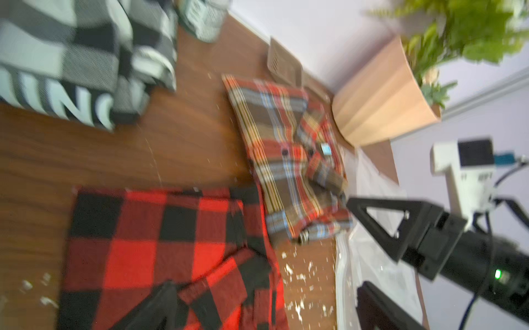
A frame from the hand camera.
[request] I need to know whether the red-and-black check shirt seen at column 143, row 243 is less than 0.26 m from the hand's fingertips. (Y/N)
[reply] Y
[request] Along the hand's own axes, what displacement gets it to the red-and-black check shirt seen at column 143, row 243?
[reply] left 0.118 m / down 0.053 m / forward 0.068 m
